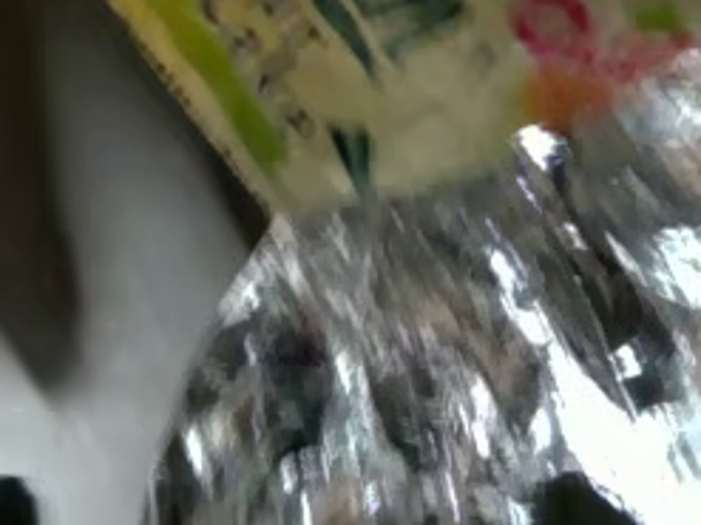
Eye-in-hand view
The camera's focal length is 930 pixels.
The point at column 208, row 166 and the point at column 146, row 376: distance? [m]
about 0.027 metres

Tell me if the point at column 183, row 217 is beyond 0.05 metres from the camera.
yes

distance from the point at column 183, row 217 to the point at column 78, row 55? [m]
about 0.021 metres

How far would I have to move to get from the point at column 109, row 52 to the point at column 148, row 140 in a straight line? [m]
about 0.010 metres

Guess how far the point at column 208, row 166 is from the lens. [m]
about 0.096 metres

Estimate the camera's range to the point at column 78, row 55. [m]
about 0.088 metres

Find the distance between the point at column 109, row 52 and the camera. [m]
about 0.088 metres

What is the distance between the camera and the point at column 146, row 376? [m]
about 0.107 metres

